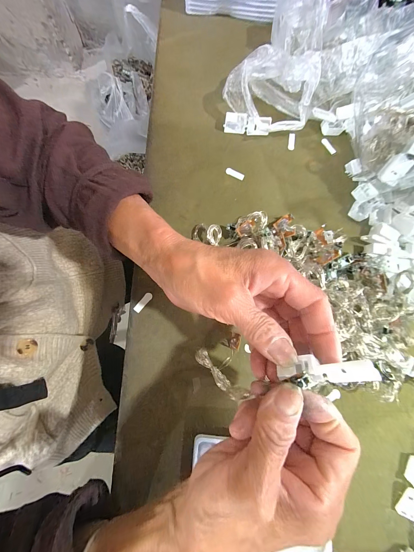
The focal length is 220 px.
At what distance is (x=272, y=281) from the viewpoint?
0.498 feet

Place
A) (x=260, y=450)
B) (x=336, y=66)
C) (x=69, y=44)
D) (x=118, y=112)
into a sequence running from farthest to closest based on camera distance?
(x=69, y=44), (x=118, y=112), (x=336, y=66), (x=260, y=450)

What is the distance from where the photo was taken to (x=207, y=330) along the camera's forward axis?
0.23m

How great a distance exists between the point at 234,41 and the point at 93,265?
37.7cm

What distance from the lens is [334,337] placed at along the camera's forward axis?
0.14 m

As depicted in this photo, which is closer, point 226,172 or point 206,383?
point 206,383

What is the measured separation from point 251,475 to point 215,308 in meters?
0.09

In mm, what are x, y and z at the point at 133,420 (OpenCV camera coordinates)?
(-72, 141, 220)

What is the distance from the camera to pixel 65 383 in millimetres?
328

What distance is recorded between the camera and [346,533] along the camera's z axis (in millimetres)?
212

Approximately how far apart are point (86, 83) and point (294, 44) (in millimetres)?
1236

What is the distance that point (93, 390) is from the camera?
1.182ft

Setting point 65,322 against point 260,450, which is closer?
point 260,450

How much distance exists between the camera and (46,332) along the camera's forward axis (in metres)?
0.29

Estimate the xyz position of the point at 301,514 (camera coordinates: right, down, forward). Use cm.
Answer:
(5.1, 13.0, 12.3)

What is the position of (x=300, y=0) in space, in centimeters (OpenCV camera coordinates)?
(10.5, -30.8, 24.5)

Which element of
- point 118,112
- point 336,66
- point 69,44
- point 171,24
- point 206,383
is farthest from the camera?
point 69,44

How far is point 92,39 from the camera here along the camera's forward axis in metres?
1.02

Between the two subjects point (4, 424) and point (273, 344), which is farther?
point (4, 424)

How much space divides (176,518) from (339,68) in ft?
1.50

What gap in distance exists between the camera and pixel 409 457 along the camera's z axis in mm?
230

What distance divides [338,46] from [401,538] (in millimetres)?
516

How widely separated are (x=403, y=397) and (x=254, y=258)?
241 mm
